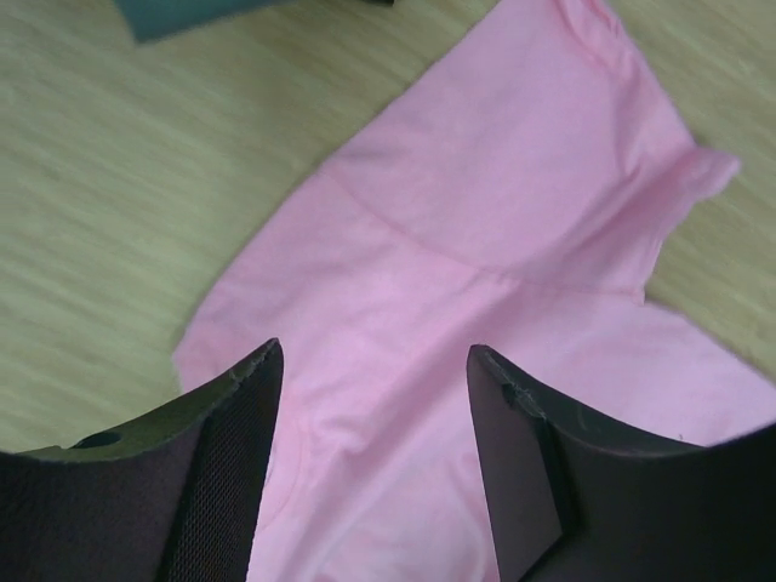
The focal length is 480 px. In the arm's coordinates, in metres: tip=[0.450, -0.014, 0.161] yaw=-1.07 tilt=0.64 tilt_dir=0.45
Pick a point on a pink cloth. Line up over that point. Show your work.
Pink cloth: pixel (500, 212)
Where the gripper would land: (371, 265)
Error right in the picture ≈ 0.079 m
Error up in the picture ≈ 0.032 m
Picture right, in the arm's axes = (cos(yaw), sin(yaw)) = (cos(-1.07), sin(-1.07)) = (0.480, -0.877)
Picture up, in the arm's axes = (-sin(yaw), cos(yaw)) = (0.877, 0.480)
Move = error right × picture right + error up × picture up = 0.079 × (0.480, -0.877) + 0.032 × (0.877, 0.480) = (0.066, -0.054) m
Target = tip + move = (0.450, -0.014) + (0.066, -0.054) = (0.516, -0.068) m
Length of the move = √(0.066² + (-0.054)²) = 0.085 m
Lined up already (within 0.02 m)? 0.085 ≥ 0.02, so no
